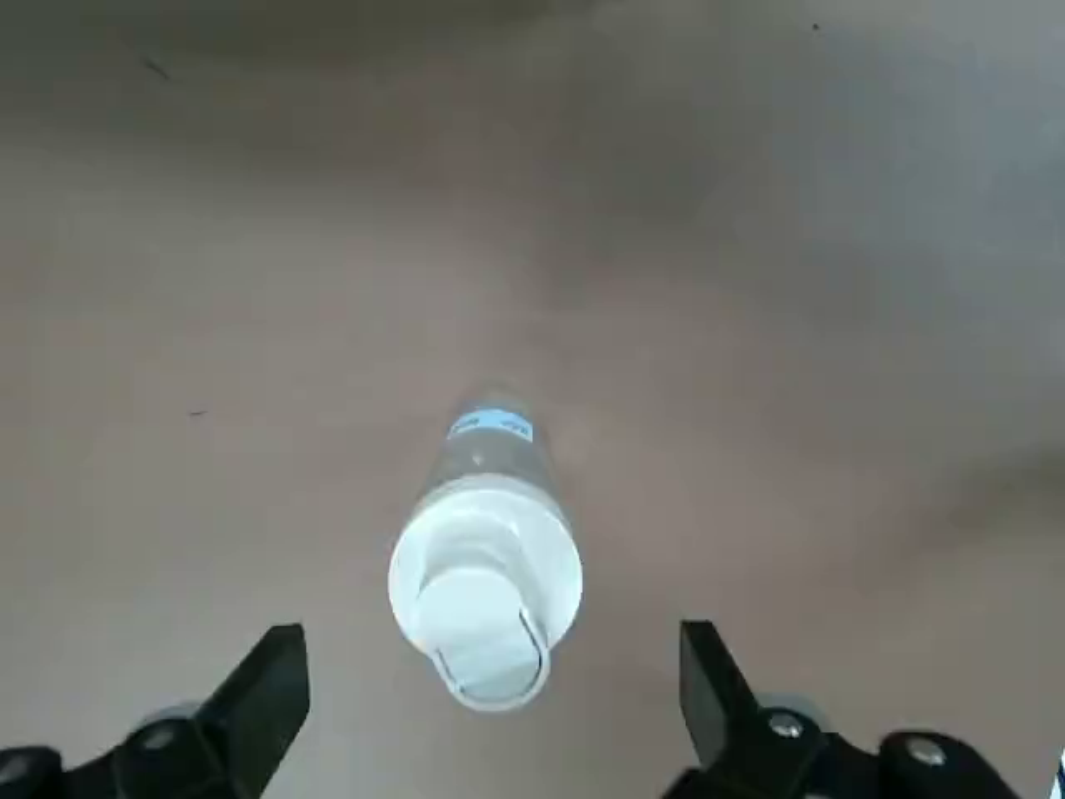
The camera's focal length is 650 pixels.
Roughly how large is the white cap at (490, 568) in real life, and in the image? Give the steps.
Real size: about 6.3 cm
Edge pixels: (441, 677), (529, 485)
Apparent size = sqrt((529 - 441)^2 + (677 - 485)^2) = 211 px
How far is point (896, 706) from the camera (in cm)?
46.1
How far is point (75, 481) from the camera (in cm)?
40.9
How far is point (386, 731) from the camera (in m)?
0.444
